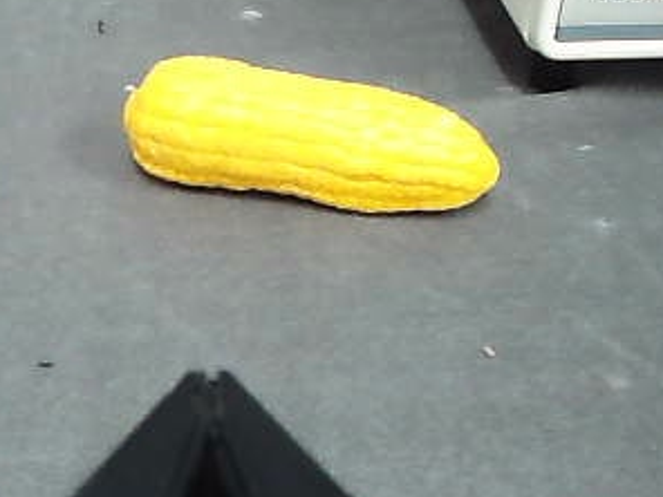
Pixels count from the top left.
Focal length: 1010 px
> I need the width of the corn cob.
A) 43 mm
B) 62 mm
A
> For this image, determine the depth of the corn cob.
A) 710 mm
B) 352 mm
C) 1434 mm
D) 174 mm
B
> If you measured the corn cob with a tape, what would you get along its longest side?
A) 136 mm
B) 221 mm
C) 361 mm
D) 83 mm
A
